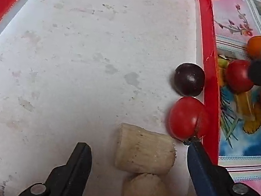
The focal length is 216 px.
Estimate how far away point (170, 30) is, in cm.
22.3
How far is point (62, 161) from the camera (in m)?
0.131
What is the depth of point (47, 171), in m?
0.125
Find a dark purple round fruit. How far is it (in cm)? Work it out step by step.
Pixel: (189, 78)
Edge pixels: (171, 79), (204, 80)
Apparent size = sqrt((204 - 171)**2 + (80 - 79)**2) = 33 px
Actual size ~ 2.8 cm
Depth = focal length * actual size / apparent size = 216 * 2.8 / 33 = 18.3 cm
